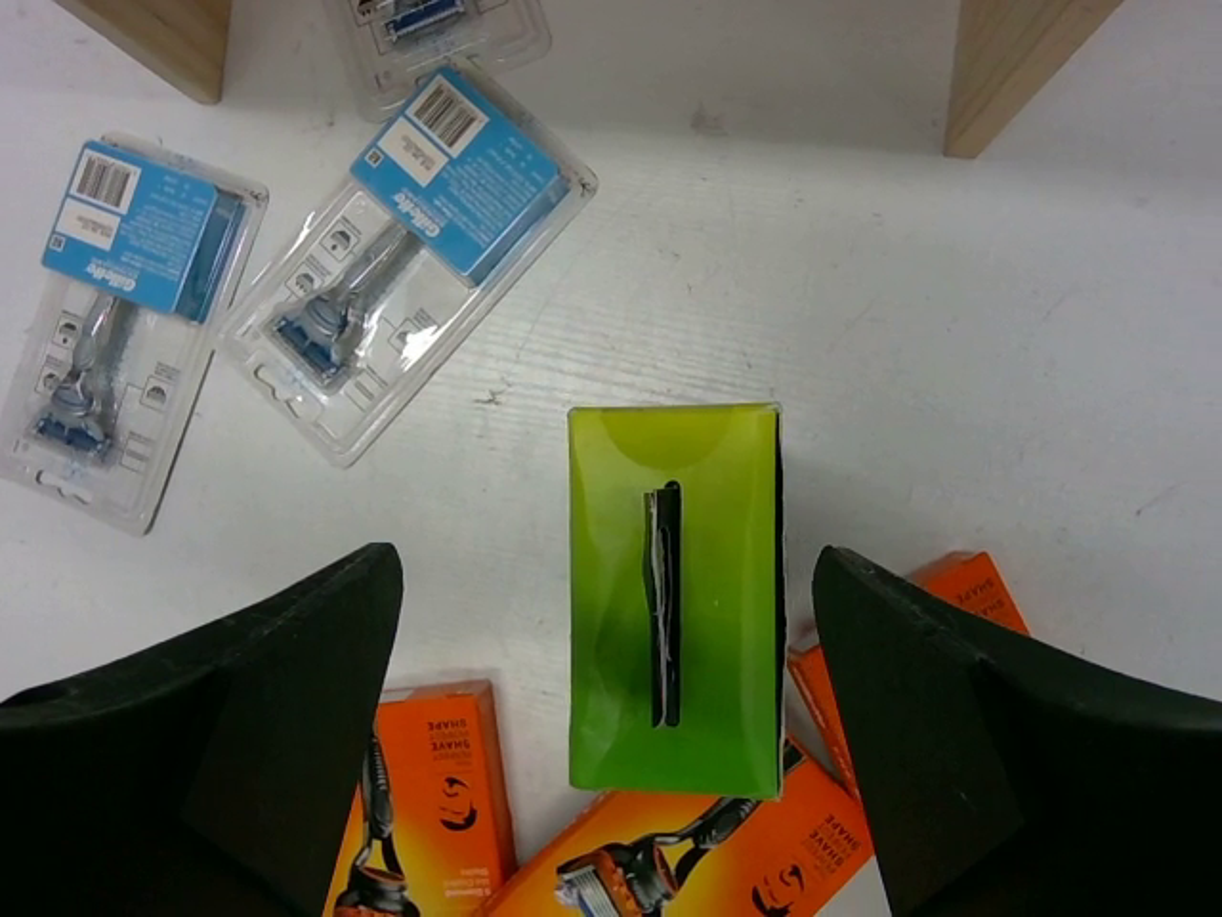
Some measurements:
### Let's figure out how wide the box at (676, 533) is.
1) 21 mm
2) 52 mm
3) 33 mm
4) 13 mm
2

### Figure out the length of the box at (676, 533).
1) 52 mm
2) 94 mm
2

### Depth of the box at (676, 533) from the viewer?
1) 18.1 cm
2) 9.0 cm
1

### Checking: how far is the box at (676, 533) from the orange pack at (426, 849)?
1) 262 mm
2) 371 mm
1

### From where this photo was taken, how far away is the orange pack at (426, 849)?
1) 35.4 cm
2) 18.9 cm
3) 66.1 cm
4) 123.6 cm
1

